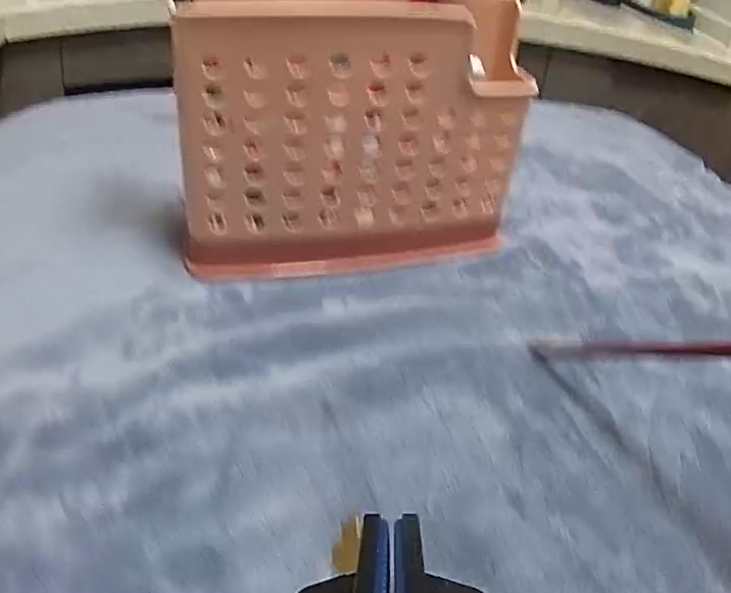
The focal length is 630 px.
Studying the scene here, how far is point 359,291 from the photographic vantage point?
12.63 inches

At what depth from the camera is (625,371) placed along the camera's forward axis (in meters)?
0.290

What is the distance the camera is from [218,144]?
0.289 meters

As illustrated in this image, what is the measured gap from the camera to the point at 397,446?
0.244 meters

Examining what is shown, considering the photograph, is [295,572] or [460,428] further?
[460,428]

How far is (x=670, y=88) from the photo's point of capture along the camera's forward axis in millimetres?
970

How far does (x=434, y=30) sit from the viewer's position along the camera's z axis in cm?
27.0

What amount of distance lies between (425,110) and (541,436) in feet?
0.534

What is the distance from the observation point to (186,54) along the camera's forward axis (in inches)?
10.08

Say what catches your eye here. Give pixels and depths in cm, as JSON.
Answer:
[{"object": "pink perforated utensil holder", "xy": [346, 160], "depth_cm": 30.4}, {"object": "fluffy blue cloth", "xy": [86, 441], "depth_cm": 22.7}]

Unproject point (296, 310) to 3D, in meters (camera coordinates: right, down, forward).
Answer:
(-0.033, 0.007, 0.305)

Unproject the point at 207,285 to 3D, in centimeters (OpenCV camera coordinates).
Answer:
(-8.1, -0.7, 31.9)

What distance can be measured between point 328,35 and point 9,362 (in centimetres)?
20.6

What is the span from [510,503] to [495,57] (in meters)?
0.247

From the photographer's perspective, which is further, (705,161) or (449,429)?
(705,161)

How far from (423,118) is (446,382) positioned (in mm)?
128

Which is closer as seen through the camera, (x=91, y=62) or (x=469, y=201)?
(x=469, y=201)

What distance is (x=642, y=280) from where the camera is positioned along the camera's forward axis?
1.160ft
